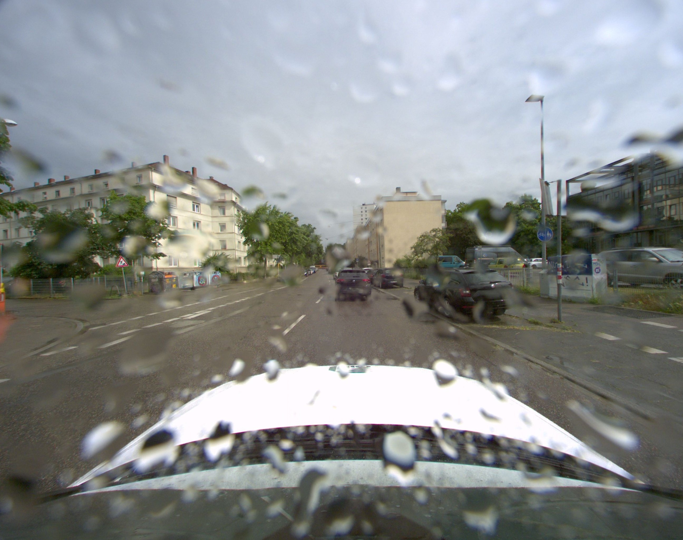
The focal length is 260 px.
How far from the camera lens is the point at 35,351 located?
213 inches

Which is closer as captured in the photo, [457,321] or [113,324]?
[457,321]

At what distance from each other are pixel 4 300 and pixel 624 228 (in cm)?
6608

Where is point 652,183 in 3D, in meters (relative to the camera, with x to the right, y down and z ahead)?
(44.45, -12.13, 37.07)

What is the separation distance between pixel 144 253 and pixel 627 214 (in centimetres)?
6395

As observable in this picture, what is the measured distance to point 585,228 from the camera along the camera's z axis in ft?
156

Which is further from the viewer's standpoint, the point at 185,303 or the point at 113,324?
the point at 185,303

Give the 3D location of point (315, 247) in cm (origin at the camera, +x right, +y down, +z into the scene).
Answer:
(-719, -485, 5969)

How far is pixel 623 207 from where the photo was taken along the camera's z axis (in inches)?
1606

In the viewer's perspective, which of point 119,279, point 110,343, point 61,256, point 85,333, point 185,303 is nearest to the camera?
point 110,343

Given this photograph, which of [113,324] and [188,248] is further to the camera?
[188,248]

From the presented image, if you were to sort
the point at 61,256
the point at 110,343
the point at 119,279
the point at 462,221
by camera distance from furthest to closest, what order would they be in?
the point at 462,221 → the point at 119,279 → the point at 61,256 → the point at 110,343

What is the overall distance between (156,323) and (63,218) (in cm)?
2352

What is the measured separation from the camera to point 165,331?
6555mm

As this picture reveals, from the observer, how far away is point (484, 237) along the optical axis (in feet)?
188

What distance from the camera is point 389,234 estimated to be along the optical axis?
53.7 m

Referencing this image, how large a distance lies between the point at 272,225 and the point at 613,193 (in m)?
55.0

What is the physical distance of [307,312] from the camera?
29.2ft

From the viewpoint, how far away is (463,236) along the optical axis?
49.9m

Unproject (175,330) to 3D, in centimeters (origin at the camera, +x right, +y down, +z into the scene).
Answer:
(-445, 160, 667)

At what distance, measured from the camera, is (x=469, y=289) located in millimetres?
6983

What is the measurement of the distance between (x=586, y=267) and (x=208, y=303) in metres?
15.2

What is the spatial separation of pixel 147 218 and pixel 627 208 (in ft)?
208
